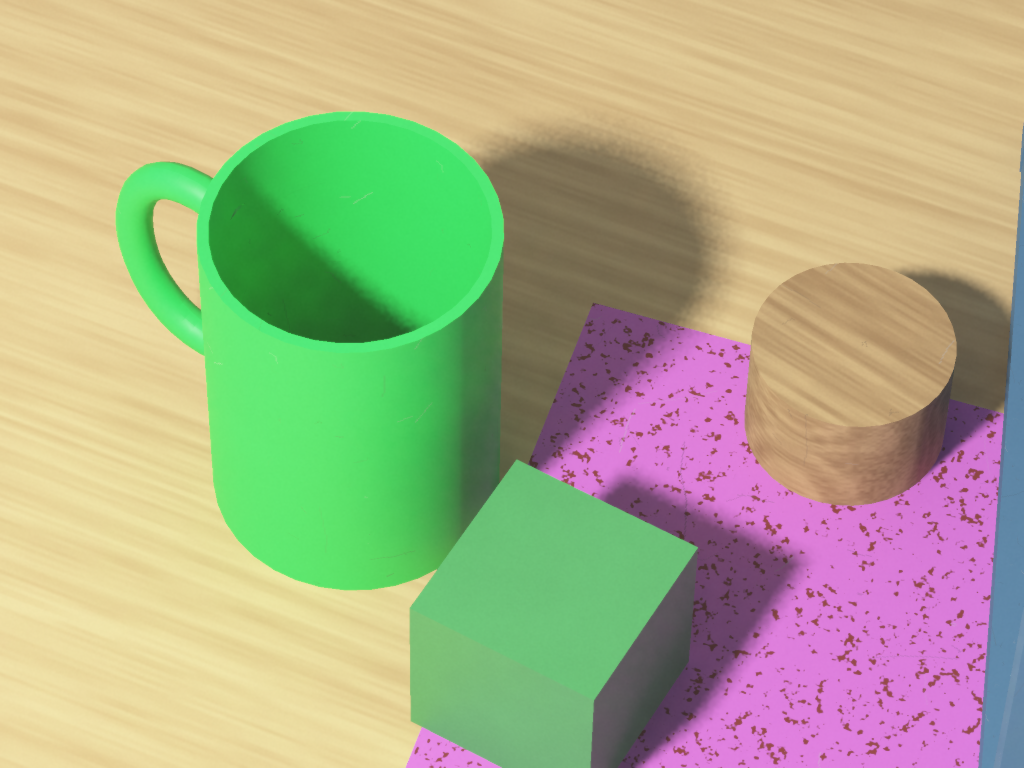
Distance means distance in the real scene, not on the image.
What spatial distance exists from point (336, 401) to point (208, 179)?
0.075 metres

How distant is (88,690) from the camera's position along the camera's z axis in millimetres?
1186

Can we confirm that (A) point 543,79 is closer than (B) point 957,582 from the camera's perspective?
No

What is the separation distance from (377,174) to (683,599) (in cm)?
13.7

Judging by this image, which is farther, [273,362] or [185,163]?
[185,163]

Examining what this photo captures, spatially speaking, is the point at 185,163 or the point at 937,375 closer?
the point at 937,375

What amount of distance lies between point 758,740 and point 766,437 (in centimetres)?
8.8

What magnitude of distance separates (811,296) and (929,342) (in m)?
0.034

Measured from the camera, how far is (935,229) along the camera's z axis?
1.281m

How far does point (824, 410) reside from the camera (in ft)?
3.928

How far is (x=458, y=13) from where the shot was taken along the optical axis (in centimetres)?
132.6

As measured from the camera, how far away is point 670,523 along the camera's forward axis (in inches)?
48.01

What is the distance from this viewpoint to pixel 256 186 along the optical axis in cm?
117.0

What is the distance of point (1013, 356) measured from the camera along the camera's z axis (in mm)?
1235

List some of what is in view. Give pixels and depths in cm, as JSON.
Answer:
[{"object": "cylinder", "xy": [849, 383], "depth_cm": 120.3}, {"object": "block", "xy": [550, 628], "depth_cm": 113.5}]

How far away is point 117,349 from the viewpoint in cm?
125.2

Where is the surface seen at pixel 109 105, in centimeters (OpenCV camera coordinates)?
(-11.6, -8.0, 130.4)

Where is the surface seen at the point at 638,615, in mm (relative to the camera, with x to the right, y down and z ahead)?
(32, 58, 1138)
